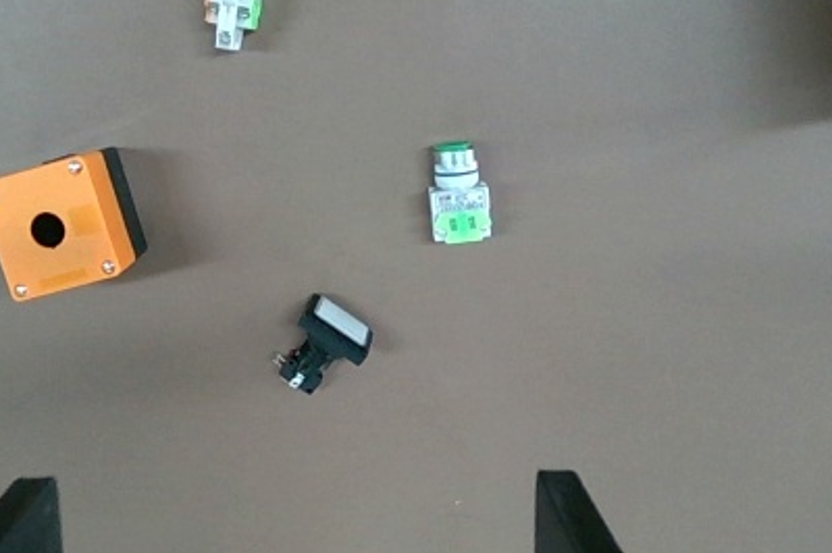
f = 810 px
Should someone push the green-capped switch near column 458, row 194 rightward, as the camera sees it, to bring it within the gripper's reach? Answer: no
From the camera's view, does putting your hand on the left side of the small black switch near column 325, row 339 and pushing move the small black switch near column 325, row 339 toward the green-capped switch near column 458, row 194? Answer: yes
